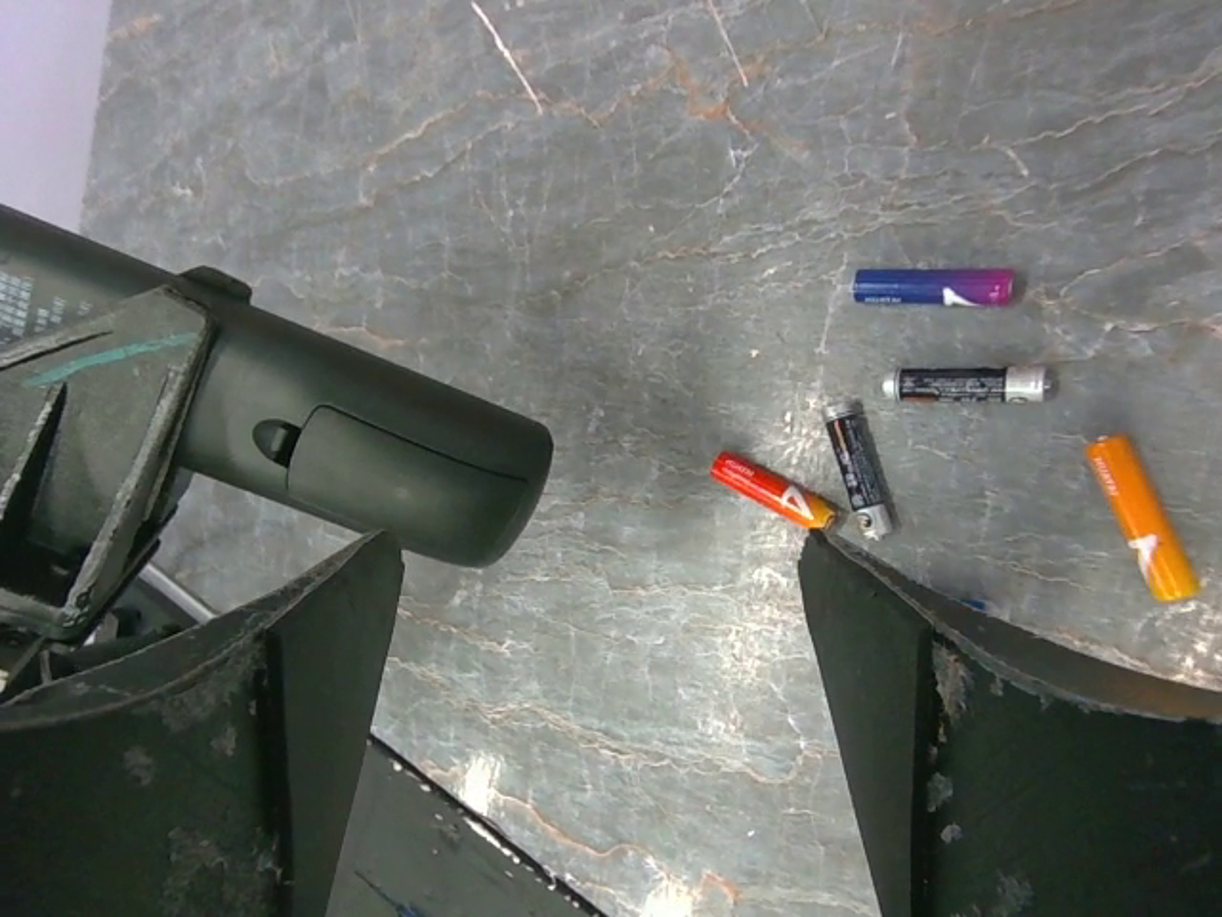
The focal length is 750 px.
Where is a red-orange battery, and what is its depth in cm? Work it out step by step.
Position in the image: (774, 491)
Edge pixels: (714, 462), (832, 521)
Apparent size = √((832 − 714)² + (521 − 462)²) = 132 px
Real size ≈ 4.2 cm
Depth = focal length × real size ÷ apparent size = 750 × 4.2 ÷ 132 = 23.9 cm
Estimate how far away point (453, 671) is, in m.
0.33
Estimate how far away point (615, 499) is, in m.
0.28
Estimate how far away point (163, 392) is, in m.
0.17
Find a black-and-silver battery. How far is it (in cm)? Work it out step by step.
Position in the image: (846, 421)
Edge pixels: (839, 404), (881, 537)
Apparent size = √((881 − 839)² + (537 − 404)²) = 139 px
Real size ≈ 4.2 cm
Depth = focal length × real size ÷ apparent size = 750 × 4.2 ÷ 139 = 22.7 cm
